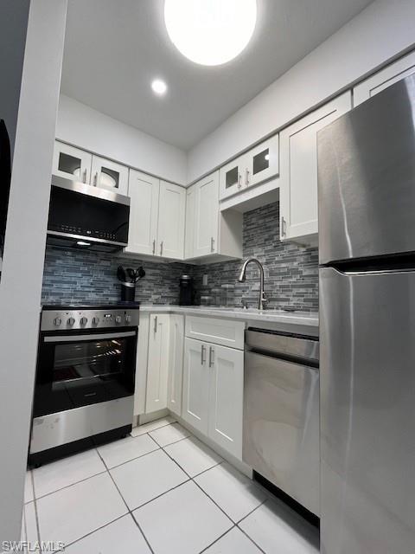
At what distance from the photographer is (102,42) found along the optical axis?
1.46 m

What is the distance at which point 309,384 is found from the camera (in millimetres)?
1033

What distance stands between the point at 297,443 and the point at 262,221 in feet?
5.29

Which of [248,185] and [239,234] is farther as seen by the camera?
[239,234]

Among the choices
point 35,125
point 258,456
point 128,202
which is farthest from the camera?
point 128,202

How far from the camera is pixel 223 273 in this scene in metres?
2.44

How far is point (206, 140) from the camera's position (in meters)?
2.28

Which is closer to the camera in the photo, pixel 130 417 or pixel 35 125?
pixel 35 125

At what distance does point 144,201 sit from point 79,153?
0.60 meters

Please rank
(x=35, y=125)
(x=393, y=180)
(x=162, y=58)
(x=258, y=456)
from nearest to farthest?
(x=35, y=125)
(x=393, y=180)
(x=258, y=456)
(x=162, y=58)

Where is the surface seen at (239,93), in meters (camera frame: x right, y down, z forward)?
(0.23, -1.33, 1.79)

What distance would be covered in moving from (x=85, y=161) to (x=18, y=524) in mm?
2098

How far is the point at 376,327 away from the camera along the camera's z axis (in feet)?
2.40

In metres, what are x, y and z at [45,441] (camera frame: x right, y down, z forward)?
(-0.95, 0.96, 1.44)

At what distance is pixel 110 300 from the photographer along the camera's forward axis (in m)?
2.22

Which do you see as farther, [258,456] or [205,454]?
[205,454]

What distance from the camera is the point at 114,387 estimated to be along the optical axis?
5.71 feet

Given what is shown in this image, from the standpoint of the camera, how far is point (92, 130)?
1.97 meters

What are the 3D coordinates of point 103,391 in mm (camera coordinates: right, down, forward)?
(-720, 792, 1693)

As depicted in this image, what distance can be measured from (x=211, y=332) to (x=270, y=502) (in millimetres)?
888

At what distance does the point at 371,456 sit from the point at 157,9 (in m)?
2.12

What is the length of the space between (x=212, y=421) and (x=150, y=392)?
1.97 feet

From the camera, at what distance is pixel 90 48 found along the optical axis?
1488mm
